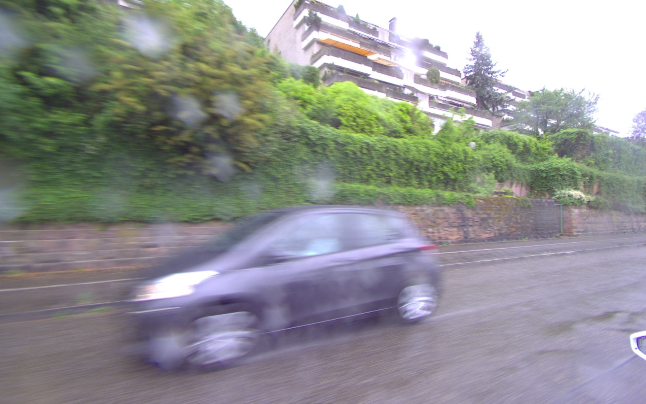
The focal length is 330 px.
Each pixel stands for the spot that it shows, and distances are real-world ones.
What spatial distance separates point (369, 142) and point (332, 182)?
231 centimetres

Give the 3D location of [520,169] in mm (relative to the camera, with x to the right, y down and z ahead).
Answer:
(11709, -1992, 19884)

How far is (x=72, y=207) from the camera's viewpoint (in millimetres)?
7006

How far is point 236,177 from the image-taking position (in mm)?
9362

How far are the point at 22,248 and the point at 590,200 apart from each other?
2518cm

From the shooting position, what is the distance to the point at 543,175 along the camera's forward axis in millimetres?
19718

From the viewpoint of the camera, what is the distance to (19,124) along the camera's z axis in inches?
264

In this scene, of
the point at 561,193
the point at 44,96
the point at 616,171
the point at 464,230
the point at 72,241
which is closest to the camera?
the point at 72,241

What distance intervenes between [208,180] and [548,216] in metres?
16.8

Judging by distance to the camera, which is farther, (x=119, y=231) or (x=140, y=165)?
(x=140, y=165)

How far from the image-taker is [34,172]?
23.4 ft

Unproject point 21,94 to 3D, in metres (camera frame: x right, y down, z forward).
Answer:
(-6.34, -2.20, 6.91)

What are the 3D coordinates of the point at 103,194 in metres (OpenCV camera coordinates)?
(-5.06, -0.21, 7.54)

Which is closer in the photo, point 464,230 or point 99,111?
point 99,111

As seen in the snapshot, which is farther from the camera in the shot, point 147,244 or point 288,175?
point 288,175

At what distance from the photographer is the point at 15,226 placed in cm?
664

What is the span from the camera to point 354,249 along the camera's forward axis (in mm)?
3640

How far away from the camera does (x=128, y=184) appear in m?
8.04

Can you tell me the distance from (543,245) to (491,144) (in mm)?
8117

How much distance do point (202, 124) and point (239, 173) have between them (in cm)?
172

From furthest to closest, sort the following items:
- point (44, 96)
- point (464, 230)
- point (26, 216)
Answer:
1. point (464, 230)
2. point (44, 96)
3. point (26, 216)

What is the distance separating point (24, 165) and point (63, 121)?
46.7 inches

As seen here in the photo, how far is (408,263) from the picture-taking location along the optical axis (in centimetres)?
415
